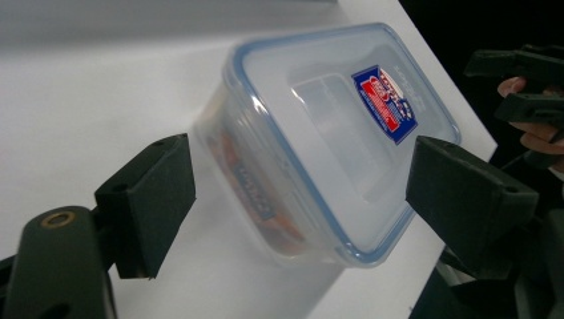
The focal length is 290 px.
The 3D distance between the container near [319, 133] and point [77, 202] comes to 0.12 m.
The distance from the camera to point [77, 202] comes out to 0.13 m.
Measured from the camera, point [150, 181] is 0.08 m away.
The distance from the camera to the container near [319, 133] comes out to 0.14 m.
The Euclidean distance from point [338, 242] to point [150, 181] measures 0.08 m.
